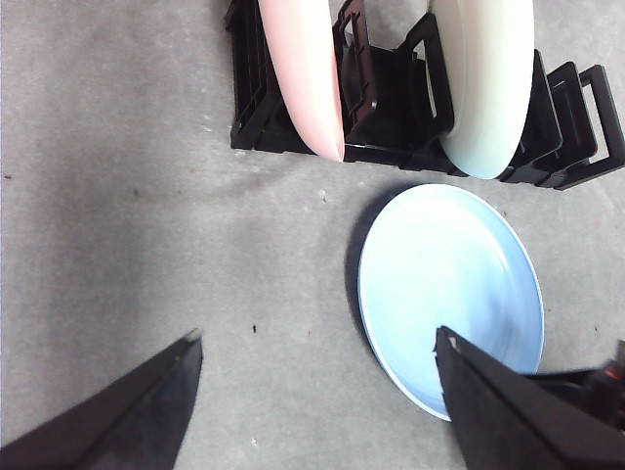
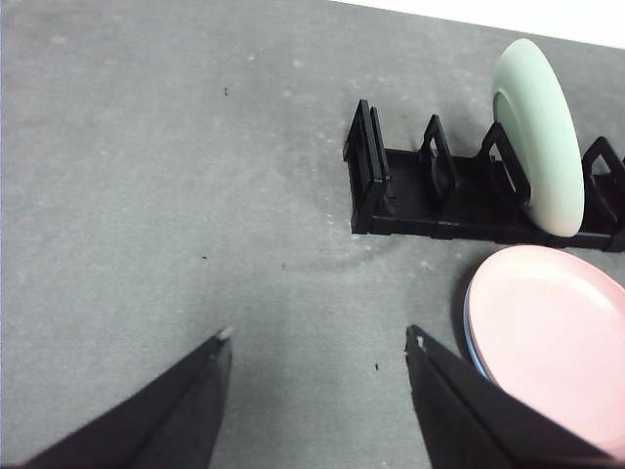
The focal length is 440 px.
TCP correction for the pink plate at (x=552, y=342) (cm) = 21.6 right and 16.9 down
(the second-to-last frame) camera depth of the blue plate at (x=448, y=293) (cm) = 40.2
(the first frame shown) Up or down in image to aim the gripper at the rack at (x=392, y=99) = up
